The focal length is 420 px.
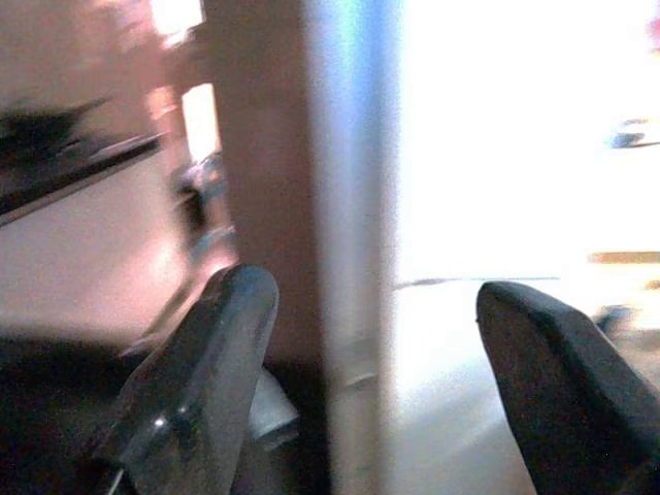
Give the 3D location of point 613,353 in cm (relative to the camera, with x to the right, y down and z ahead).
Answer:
(4.5, 1.7, 6.7)

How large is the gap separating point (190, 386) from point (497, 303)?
6.6cm

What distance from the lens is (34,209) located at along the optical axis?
2.664 ft

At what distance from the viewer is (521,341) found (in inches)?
3.21

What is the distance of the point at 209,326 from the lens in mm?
70

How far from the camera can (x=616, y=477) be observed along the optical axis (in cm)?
6.2

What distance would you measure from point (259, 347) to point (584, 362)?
2.30 inches

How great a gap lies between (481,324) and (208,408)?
0.069 meters

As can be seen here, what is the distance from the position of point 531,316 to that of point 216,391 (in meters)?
0.057

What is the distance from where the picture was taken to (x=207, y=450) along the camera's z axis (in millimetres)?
65

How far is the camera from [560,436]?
67 millimetres

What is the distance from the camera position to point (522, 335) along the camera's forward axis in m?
0.081

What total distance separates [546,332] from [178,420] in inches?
2.41

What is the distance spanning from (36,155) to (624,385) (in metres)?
1.034

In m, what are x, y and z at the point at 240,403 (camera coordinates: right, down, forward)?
(-0.017, 0.029, 0.076)

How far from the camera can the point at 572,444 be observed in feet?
0.209

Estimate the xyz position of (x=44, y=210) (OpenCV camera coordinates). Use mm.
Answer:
(-567, -69, 821)

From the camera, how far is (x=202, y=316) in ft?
0.243
